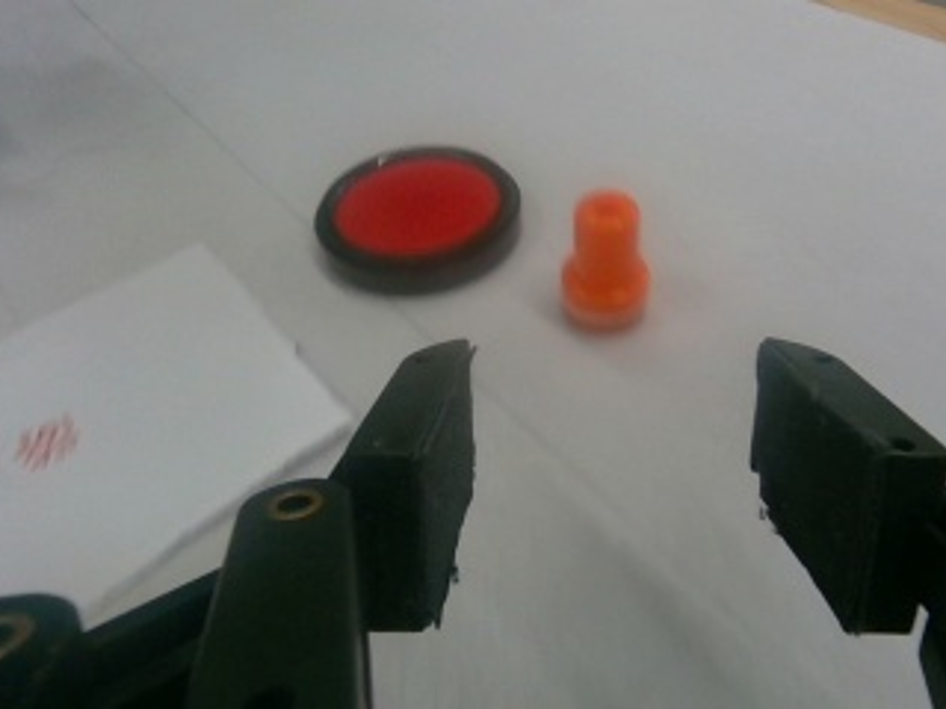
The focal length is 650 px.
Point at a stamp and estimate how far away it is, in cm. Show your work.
Location: (607, 264)
Edge pixels: (566, 261), (645, 261)
Size in pixels = 645 − 566 = 79 px
Real size ≈ 2.4 cm
Depth = focal length × real size ÷ size in pixels = 650 × 2.4 ÷ 79 = 19.7 cm
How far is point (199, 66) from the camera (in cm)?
32.0
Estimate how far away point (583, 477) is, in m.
0.159
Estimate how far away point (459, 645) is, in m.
0.133
